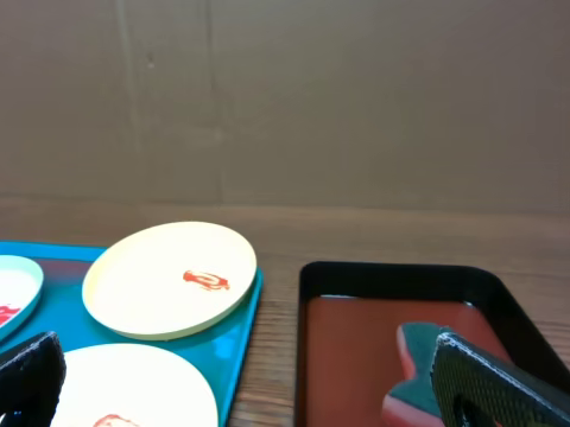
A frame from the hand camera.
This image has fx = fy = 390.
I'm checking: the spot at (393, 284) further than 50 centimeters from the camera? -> no
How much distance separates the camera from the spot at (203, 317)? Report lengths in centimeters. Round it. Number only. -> 37
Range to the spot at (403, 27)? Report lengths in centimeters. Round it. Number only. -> 53
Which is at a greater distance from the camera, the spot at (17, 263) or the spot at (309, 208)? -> spot at (309, 208)
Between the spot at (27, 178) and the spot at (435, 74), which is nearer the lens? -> spot at (435, 74)
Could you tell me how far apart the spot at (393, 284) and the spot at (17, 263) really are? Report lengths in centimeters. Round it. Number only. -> 43
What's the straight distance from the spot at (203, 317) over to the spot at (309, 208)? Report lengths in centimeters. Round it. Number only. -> 31
